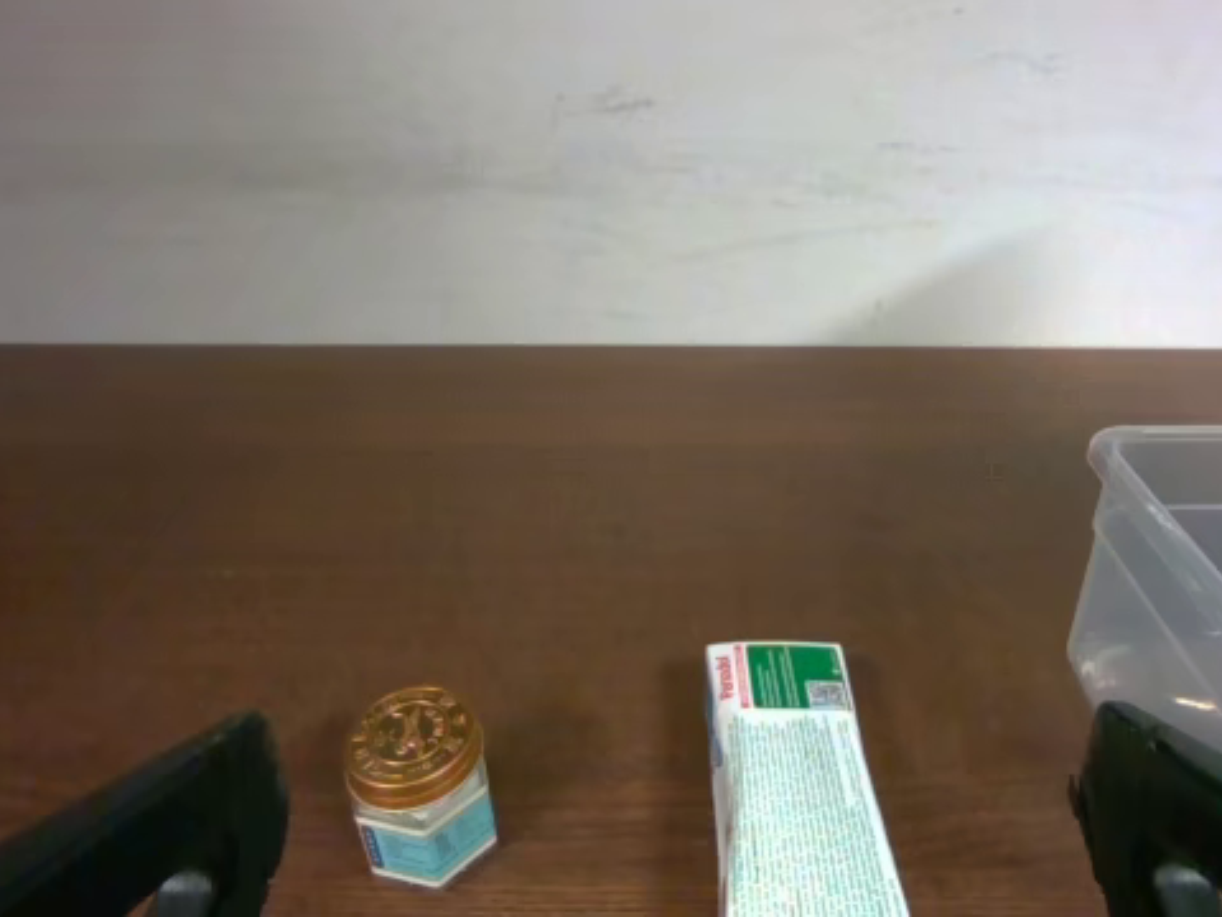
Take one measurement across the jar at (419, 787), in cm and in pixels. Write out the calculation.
Real size ≈ 3.8 cm
Edges: (351, 797), (485, 779)
Apparent size = √((485 − 351)² + (797 − 779)²) = 135 px
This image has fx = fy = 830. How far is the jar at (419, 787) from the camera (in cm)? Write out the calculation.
Distance from the camera = focal length × real size / apparent size = 830 × 3.8 / 135 = 23.4 cm
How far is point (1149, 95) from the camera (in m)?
0.541
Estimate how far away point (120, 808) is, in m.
0.070
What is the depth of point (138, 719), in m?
0.316
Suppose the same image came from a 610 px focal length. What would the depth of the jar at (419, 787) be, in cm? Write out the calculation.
Distance from the camera = focal length × real size / apparent size = 610 × 3.8 / 135 = 17.2 cm
